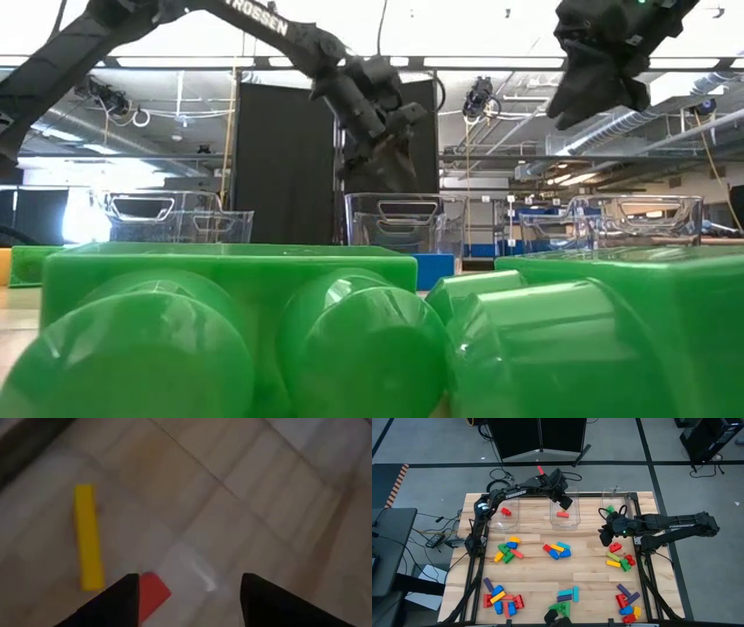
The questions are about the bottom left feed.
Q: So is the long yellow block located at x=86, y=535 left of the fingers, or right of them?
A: Left.
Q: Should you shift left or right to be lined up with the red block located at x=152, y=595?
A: Left.
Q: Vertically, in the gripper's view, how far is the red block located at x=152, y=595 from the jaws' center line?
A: Down 61mm.
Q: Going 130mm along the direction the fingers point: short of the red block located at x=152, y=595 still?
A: No.
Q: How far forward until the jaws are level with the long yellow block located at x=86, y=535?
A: 100mm.
